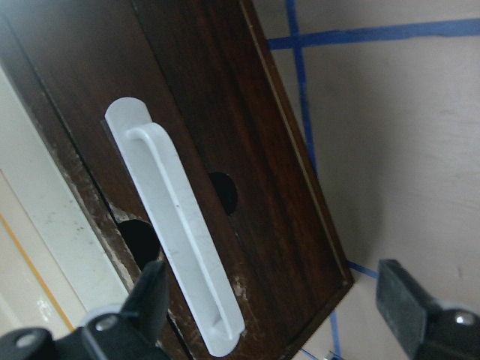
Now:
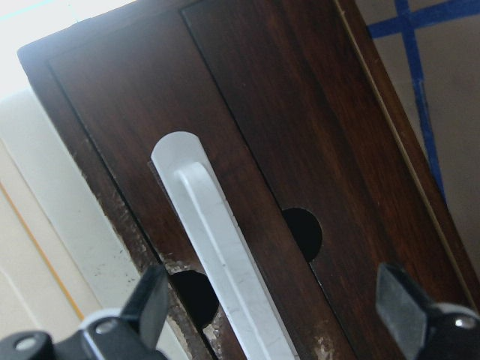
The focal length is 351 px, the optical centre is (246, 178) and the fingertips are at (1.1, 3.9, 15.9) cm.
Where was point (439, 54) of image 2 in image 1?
[317, 67]
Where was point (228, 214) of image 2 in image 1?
[181, 164]
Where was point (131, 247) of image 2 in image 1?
[84, 196]
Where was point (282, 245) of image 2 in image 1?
[209, 201]
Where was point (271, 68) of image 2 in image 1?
[200, 58]
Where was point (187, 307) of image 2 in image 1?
[133, 251]
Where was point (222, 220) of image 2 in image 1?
[177, 169]
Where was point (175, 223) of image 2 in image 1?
[124, 177]
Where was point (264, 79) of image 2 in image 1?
[195, 66]
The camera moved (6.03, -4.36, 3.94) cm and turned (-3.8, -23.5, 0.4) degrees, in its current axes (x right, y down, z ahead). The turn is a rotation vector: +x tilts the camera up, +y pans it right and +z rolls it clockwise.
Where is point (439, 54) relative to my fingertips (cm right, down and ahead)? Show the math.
In image 1: (317, 67)
Lens distortion: small
Without the rotation = (317, 67) rotated by (3.8, 23.5, -0.4) degrees = (495, 14)
Shift in x = 495 - 439 = 56 px
Pixels from centre = 495 - 246 = 249 px
Depth = (focal length * move right - pixels from centre * move ahead) / shift = (351 * 6.03 - 249 * 3.94) / 56 = (2116.53 - 981.06) / 56 = 1135.47 / 56 = 20.3 cm
Right of the camera = (x - centre x) * depth / focal length = (439 - 246) * 20.3 / 351 = 11.2 cm
Down from the camera = (y - centre y) * depth / focal length = (54 - 178) * 20.3 / 351 = -7.2 cm
Offset = (right, down, depth) - fingertips = (11.2, -7.2, 20.3) - (1.1, 3.9, 15.9) = (10.1, -11.1, 4.4) cm
Between the fingers? no
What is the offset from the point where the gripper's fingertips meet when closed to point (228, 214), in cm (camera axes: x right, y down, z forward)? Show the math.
In image 1: (181, 164)
Lens distortion: small
Without the rotation = (181, 164) rotated by (3.8, 23.5, -0.4) degrees = (327, 140)
Shift in x = 327 - 228 = 99 px
Pixels from centre = 327 - 246 = 81 px
Depth = (focal length * move right - pixels from centre * move ahead) / shift = (351 * 6.03 - 81 * 3.94) / 99 = (2116.53 - 319.14) / 99 = 1797.39 / 99 = 18.2 cm
Right of the camera = (x - centre x) * depth / focal length = (228 - 246) * 18.2 / 351 = -0.9 cm
Down from the camera = (y - centre y) * depth / focal length = (214 - 178) * 18.2 / 351 = 1.9 cm
Offset = (right, down, depth) - fingertips = (-0.9, 1.9, 18.2) - (1.1, 3.9, 15.9) = (-2.0, -2.0, 2.3) cm
Between the fingers? no
